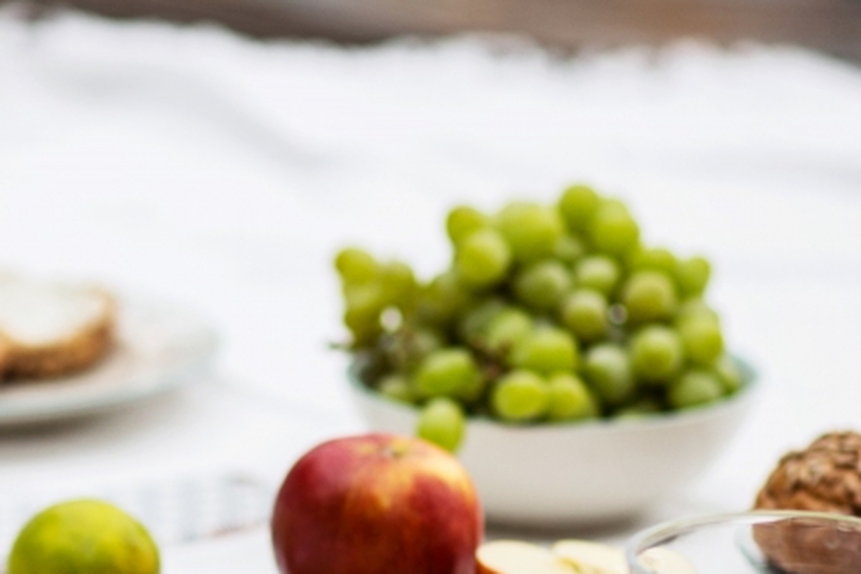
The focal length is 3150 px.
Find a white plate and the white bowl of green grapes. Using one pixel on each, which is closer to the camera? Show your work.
White plate: at (95, 388), depth ≈ 134.6 cm
White bowl of green grapes: at (549, 361), depth ≈ 115.0 cm
Compare the depths: 115.0 < 134.6
Answer: white bowl of green grapes
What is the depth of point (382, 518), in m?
1.011
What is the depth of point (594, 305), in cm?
115.9
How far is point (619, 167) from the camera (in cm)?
186.1
